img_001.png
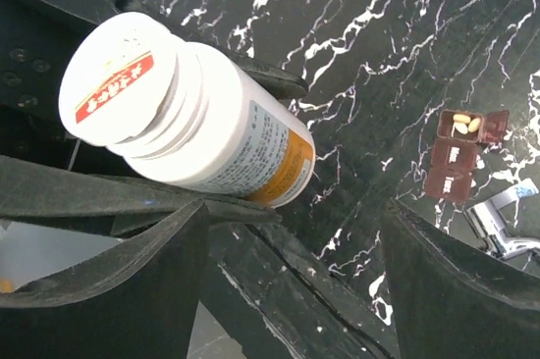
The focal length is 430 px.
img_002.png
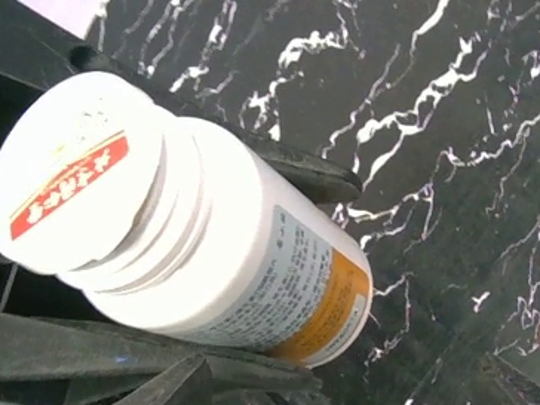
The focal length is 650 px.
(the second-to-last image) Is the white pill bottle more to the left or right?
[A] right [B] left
[B]

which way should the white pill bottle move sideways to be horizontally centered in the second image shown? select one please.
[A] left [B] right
[B]

